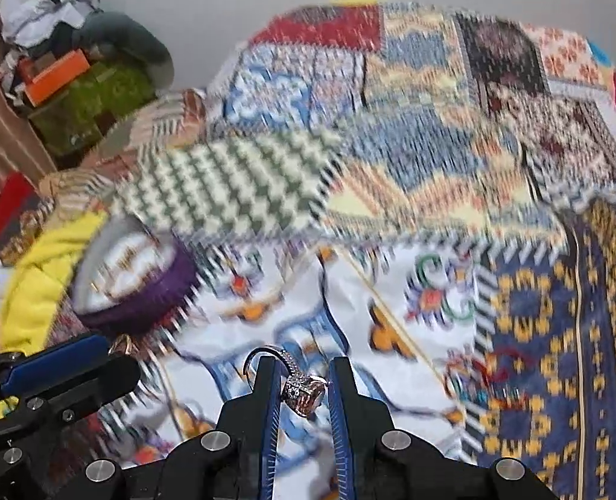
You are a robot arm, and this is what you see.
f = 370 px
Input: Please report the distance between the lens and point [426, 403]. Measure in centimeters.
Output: 18
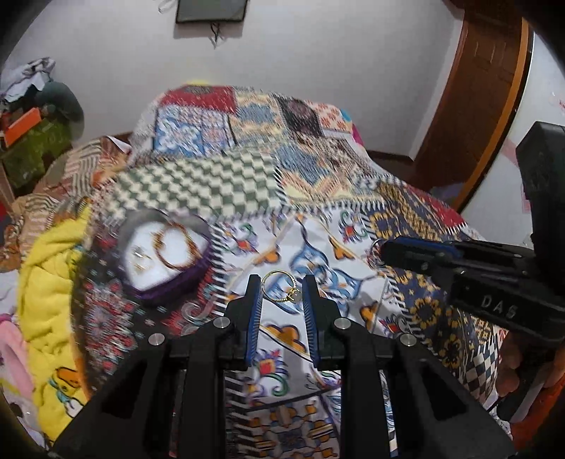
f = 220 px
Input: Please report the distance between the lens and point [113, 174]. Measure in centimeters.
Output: 40
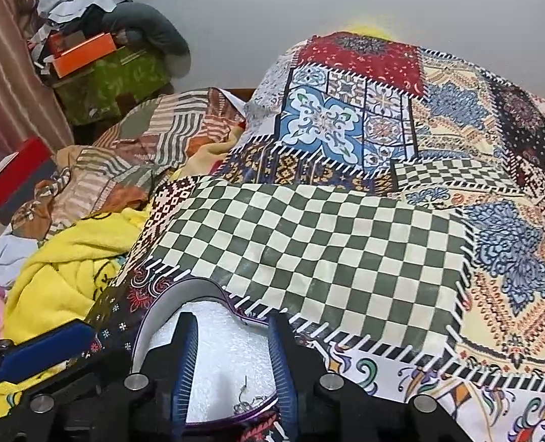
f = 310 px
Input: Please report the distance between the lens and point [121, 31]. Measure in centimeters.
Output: 108
